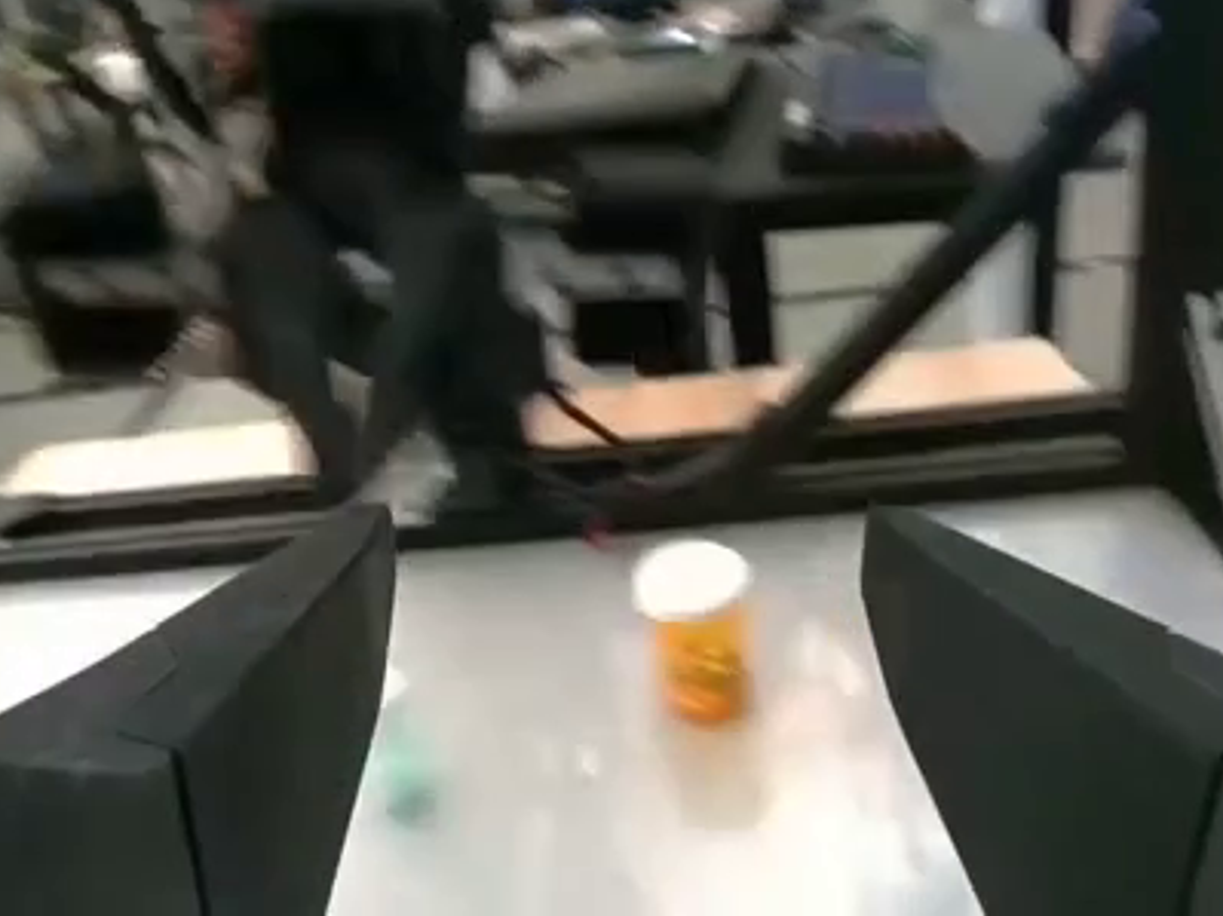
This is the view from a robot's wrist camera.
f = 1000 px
Q1. Width of the white cap at (694, 577) please. Report lengths in cm. Number only.
A1. 4.8

